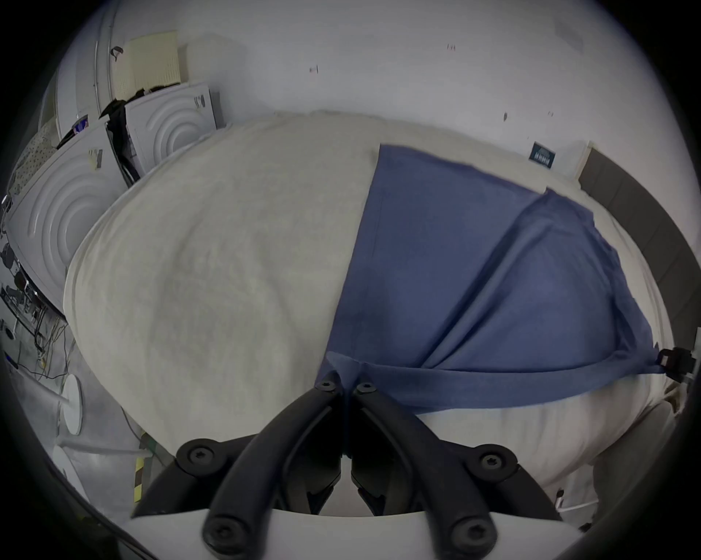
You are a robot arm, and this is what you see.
The spot at pixel [416, 201] has a depth from the camera of 0.249 m.
The distance of the spot at pixel [326, 305] from the spot at pixel [443, 342] is about 0.095 m.
The spot at pixel [214, 231] is farther from the camera than the spot at pixel [477, 394] by 0.091 m.
